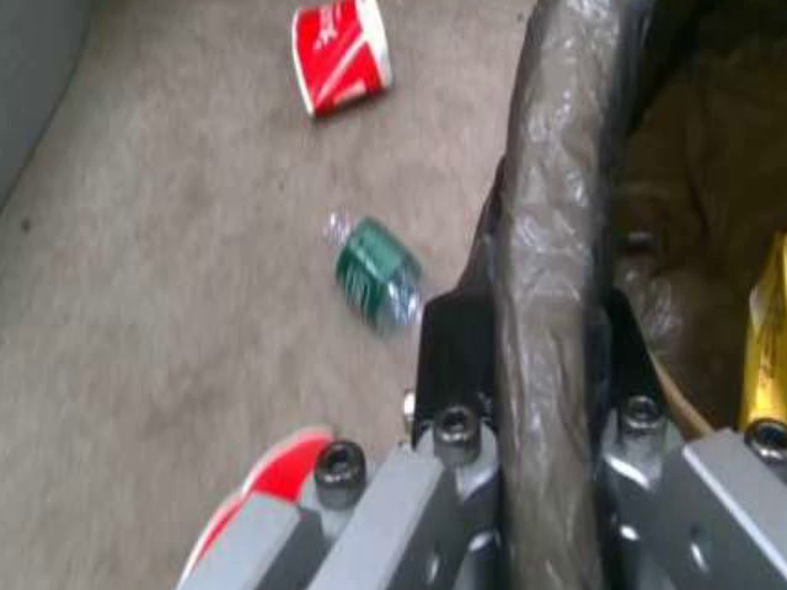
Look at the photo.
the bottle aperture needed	6.9cm
